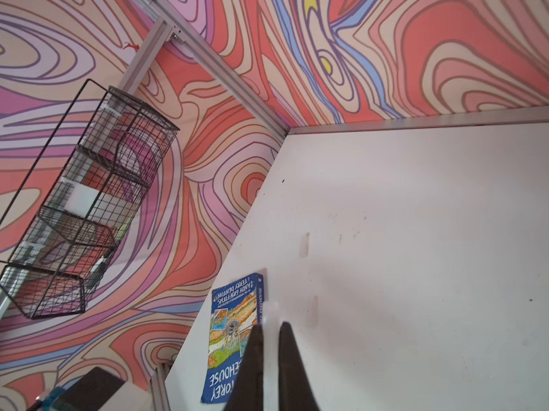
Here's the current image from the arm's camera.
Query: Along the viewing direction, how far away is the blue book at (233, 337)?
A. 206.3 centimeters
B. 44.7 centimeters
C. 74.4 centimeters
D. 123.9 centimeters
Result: B
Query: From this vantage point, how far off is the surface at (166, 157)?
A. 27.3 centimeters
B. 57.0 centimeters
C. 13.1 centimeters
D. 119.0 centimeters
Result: B
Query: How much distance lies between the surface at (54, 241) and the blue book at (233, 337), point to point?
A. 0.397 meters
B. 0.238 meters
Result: A
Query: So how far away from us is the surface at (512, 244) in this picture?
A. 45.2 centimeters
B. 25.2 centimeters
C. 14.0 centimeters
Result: B
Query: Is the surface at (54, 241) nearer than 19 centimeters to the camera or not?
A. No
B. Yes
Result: A
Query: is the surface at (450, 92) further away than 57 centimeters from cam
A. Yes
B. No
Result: B
